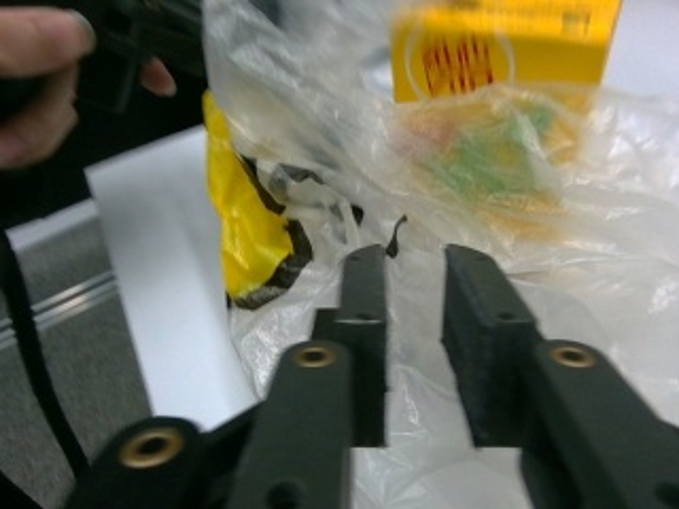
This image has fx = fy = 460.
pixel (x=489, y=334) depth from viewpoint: 3in
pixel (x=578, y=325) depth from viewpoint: 7in
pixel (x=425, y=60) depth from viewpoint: 6in
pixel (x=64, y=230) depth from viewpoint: 57in
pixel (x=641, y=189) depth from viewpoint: 8in
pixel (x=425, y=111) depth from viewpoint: 6in
